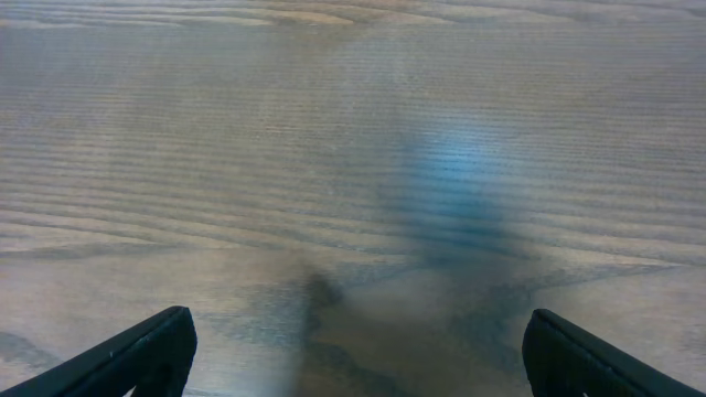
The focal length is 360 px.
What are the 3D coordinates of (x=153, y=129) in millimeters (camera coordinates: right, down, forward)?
(-133, -46, 234)

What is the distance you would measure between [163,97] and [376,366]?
0.221 meters

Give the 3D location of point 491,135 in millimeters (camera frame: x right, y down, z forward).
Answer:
(81, -38, 214)

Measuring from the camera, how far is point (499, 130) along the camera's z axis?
215mm

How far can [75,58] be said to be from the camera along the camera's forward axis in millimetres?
271

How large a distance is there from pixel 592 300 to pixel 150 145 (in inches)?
10.39

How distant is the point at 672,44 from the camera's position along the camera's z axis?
23.6 centimetres

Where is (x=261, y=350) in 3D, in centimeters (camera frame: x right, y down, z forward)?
(-4.4, 7.1, 16.8)

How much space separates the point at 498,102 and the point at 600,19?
111mm

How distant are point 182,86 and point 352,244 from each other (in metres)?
0.169

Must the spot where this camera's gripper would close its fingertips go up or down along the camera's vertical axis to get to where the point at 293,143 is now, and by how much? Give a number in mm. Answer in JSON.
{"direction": "up", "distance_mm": 68}

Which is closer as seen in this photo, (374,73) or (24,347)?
(24,347)

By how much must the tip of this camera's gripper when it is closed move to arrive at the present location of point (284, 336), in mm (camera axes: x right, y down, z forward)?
(-33, 32, 74)

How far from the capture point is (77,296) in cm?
18.6

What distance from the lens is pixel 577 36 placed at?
0.807 ft

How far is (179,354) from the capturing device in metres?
0.089

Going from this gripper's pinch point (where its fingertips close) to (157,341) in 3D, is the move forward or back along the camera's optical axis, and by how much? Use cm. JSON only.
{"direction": "back", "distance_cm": 1.7}

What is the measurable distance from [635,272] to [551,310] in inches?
1.86

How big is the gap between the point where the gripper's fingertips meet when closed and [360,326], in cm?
7.9

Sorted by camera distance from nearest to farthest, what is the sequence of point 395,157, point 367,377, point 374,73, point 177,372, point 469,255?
point 177,372, point 367,377, point 469,255, point 395,157, point 374,73

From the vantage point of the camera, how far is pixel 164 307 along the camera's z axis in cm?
18.0

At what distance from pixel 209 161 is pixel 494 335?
0.185 m

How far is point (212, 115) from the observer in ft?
0.773

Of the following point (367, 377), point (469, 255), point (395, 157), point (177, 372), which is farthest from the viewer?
point (395, 157)

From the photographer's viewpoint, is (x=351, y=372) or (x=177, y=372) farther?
(x=351, y=372)

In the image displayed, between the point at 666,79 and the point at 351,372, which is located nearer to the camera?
the point at 351,372

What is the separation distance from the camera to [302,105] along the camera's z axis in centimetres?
23.4
